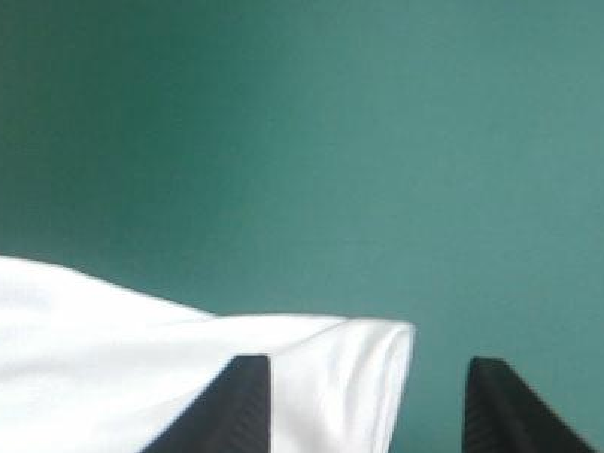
Operator: How far does the surface at (261,212) lie from the point of view of this shot (cm)? Number only.
Robot: 27.5
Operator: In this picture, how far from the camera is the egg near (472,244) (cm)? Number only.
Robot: no egg visible
Operator: dist the surface at (41,273) to the bare teal-green cover near (598,115) (cm)? Number only.
Robot: 21.2
